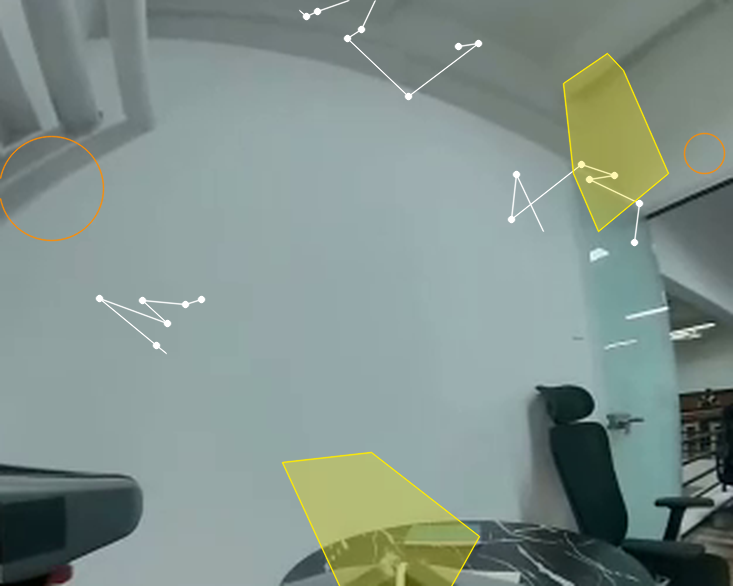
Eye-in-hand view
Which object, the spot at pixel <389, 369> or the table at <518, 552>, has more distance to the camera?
spot at pixel <389, 369>
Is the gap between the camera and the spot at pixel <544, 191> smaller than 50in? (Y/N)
N.
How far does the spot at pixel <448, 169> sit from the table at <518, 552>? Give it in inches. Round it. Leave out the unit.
57
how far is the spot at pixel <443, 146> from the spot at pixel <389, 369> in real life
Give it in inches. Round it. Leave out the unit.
41
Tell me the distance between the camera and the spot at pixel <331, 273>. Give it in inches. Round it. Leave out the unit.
46
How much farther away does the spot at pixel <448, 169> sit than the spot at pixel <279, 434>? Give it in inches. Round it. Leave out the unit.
24
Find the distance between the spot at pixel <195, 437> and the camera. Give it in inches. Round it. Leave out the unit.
34
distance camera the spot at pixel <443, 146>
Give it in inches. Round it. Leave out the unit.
62
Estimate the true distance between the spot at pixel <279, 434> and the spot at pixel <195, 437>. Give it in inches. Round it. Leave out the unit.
9
